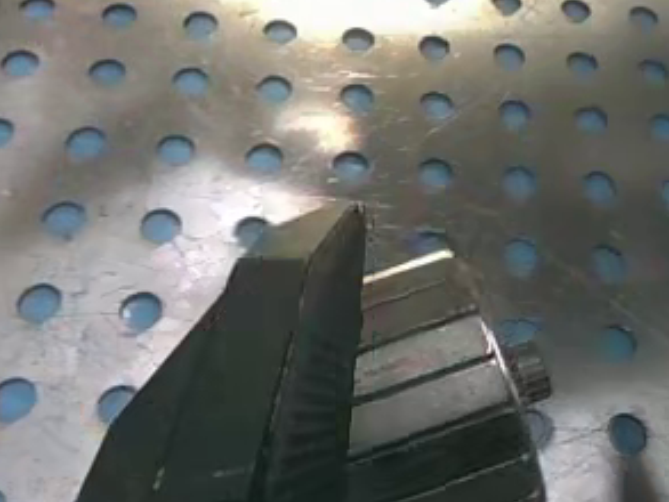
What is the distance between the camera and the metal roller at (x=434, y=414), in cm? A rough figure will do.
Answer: 11
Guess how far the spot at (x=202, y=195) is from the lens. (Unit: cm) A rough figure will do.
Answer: 15
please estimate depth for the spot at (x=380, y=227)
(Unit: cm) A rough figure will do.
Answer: 15
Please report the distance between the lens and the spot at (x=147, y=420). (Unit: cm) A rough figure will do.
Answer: 7
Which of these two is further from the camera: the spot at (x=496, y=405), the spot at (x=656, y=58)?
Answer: spot at (x=656, y=58)
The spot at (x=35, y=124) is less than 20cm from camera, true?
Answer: Yep.
